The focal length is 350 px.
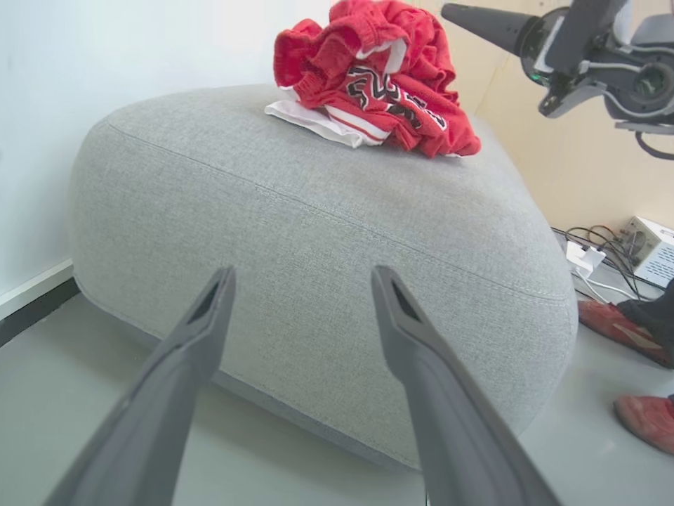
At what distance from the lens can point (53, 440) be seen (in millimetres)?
344

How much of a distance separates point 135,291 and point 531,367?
0.388m

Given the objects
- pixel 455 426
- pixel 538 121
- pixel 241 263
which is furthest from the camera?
pixel 538 121

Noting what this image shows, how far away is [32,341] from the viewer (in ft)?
1.383

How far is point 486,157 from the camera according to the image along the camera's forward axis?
1.604 feet

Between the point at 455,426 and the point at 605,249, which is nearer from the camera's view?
the point at 455,426

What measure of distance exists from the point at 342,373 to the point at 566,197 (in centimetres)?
139.0

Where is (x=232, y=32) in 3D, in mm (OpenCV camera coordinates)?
(-201, -428, 635)

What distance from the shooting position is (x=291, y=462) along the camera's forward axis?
42.6cm

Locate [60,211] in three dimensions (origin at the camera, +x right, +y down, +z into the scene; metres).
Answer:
(-0.384, -0.057, 0.434)

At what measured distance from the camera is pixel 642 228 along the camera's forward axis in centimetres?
132.9

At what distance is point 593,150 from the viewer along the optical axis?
1.281 meters

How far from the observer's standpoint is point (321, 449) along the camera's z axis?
1.475 ft

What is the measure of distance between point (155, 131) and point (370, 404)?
0.343 meters

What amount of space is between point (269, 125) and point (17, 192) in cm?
31.4

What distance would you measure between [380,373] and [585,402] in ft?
1.912

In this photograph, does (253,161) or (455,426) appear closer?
(455,426)

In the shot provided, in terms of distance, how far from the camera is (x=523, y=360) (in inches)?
11.99

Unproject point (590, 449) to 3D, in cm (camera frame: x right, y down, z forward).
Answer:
(40.9, 31.8, 59.4)

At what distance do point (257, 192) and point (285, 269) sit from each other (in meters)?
0.075

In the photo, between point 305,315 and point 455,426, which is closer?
point 455,426

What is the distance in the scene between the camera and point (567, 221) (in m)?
1.424

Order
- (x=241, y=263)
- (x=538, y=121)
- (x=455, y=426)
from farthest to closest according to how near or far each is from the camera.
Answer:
(x=538, y=121)
(x=241, y=263)
(x=455, y=426)
